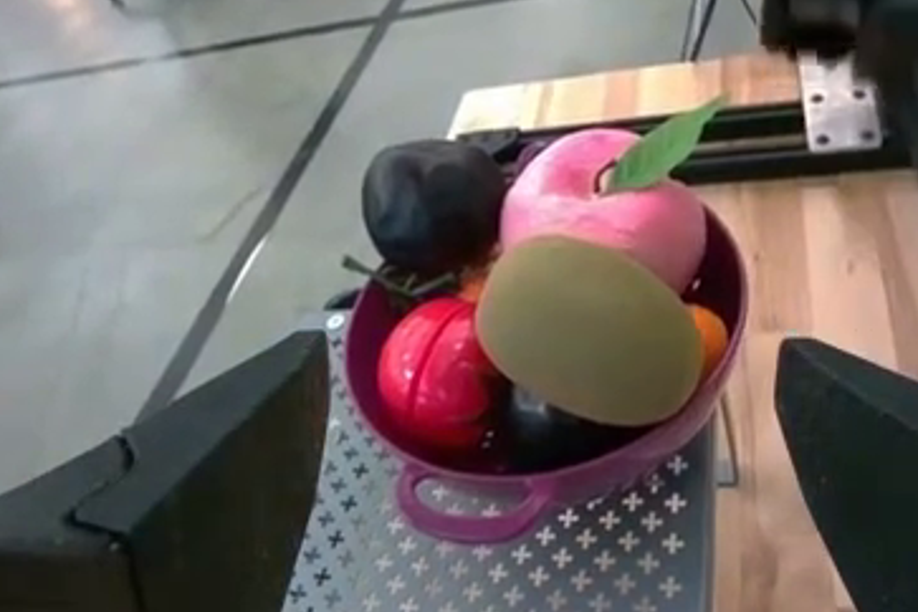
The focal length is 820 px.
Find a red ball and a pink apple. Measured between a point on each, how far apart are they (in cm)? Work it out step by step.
Red ball: at (433, 378), depth: about 28.5 cm
Pink apple: at (605, 206), depth: about 28.1 cm
Offset in the image plane: about 8.4 cm
Depth offset = 28.5 - 28.1 = 0.4 cm
Total distance = sqrt(offset in the image plane^2 + depth offset^2) = sqrt(8.4^2 + 0.4^2) = 8.4 cm
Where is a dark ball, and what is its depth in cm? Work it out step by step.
Pixel: (431, 198)
Edge pixels: (362, 207), (499, 207)
Size in the image = 499 - 362 = 137 px
True size: about 5.2 cm
Depth = focal length * true size / size in the image = 820 * 5.2 / 137 = 31.1 cm
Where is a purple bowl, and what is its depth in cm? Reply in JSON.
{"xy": [534, 496], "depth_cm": 23.8}
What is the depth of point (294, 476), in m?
0.09
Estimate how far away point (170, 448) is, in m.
0.07
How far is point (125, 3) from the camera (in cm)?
409.0
